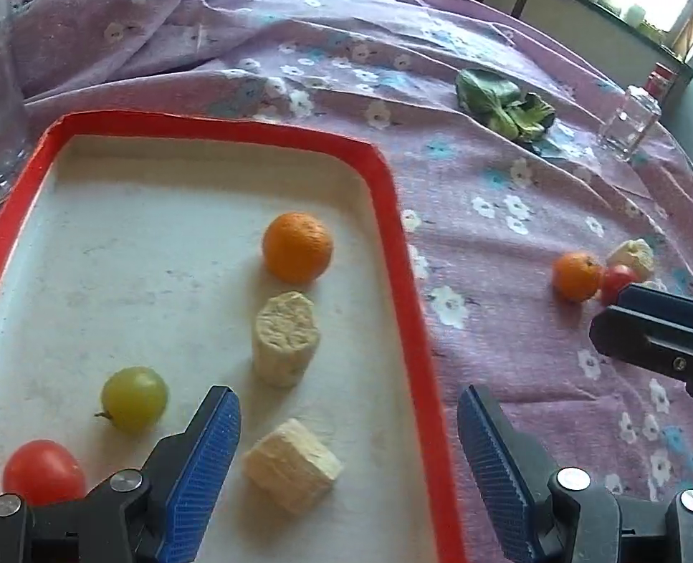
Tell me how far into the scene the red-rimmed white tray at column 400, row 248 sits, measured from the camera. 22.8 cm.
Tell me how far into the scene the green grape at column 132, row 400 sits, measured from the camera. 14.8 cm.
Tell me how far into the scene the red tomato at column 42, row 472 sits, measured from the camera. 11.7 cm.
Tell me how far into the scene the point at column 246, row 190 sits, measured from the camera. 25.3 cm.
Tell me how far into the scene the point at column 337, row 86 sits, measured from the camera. 34.2 cm.
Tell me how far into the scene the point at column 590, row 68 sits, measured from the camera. 64.6 cm.
